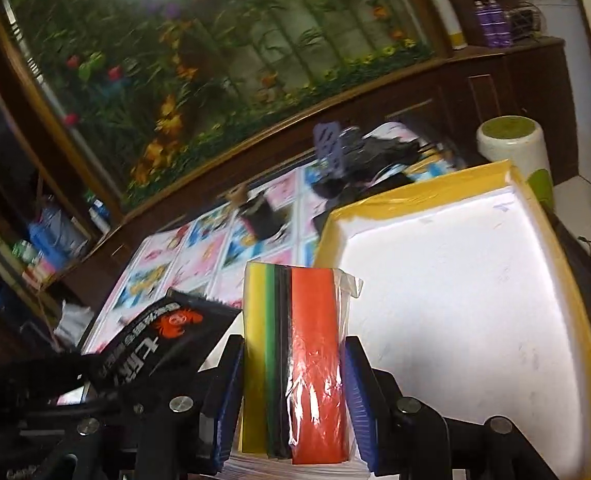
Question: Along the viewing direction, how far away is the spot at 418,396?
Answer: It's roughly 20.3 cm from the lens.

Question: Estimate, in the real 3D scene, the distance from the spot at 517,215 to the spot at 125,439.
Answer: Somewhere around 36.0 cm.

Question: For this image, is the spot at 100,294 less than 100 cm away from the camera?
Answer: no

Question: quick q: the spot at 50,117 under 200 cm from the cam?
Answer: yes

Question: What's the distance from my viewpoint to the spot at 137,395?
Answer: Looks like 11.8 cm.

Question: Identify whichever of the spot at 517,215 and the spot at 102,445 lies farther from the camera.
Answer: Farther: the spot at 517,215

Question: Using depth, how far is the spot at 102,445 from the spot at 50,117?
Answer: It comes to 185.0 cm.

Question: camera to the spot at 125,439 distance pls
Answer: Maybe 6.4 cm.

